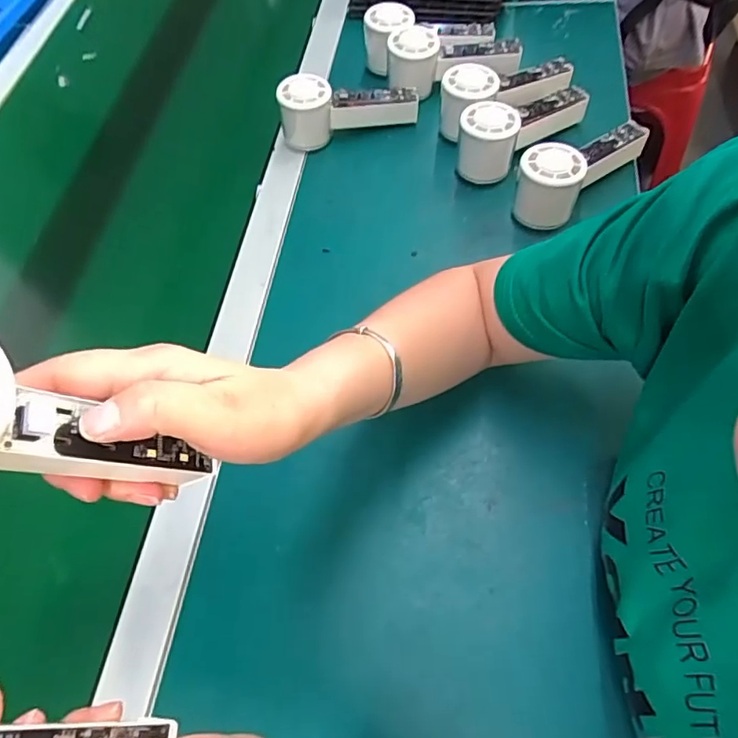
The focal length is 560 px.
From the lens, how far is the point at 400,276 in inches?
21.49

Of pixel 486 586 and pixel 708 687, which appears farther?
pixel 486 586

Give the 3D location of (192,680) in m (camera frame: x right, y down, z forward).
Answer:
(-0.115, 0.204, 0.365)

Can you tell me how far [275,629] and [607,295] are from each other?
30.8 cm

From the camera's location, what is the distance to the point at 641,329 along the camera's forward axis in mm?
301

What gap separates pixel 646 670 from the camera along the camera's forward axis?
0.279 metres

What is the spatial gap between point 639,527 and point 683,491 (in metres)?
0.034

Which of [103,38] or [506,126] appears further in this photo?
[103,38]

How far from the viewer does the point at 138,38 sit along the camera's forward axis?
1.230 meters

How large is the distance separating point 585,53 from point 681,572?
2.262 ft

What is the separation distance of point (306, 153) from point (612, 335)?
431 millimetres

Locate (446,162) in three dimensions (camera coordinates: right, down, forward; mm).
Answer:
(85, -226, 611)

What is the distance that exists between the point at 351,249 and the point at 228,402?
359mm

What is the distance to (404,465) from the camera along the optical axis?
1.446ft

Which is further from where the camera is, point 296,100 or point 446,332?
point 296,100

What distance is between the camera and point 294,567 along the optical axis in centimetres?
41.3

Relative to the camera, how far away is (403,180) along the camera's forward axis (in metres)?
0.608

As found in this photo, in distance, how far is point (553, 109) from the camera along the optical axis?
22.72 inches

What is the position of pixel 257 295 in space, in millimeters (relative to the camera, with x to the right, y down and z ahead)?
(-107, -71, 539)

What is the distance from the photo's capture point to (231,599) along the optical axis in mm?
397

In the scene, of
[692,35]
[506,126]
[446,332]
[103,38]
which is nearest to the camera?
[446,332]

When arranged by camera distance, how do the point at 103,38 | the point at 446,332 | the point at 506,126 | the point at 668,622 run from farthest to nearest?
the point at 103,38 → the point at 506,126 → the point at 446,332 → the point at 668,622

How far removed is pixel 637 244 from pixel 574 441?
18.6cm
